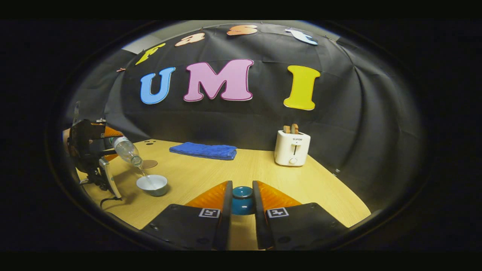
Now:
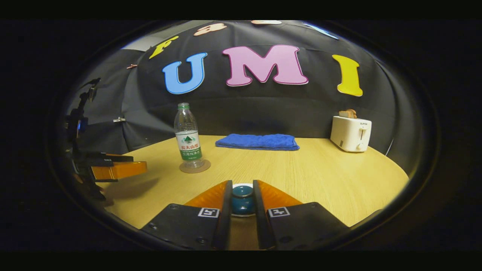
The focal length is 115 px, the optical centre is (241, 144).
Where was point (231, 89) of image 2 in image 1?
[187, 103]
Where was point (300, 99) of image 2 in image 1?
[244, 113]
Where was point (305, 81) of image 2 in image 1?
[249, 97]
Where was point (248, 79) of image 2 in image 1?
[200, 96]
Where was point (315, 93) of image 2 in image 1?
[259, 108]
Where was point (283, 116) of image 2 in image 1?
[227, 129]
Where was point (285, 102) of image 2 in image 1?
[230, 116]
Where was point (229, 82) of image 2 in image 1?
[185, 97]
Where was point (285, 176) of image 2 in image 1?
[198, 179]
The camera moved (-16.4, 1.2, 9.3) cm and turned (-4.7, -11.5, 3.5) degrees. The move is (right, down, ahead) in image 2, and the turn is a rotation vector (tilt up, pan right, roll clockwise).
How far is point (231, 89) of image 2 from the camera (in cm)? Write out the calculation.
In image 1: (187, 103)
Lens distortion: too large to triangulate
Depth ≈ 49.4 cm
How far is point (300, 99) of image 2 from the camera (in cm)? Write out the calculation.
In image 1: (244, 113)
Lens distortion: too large to triangulate
Depth ≈ 43.7 cm
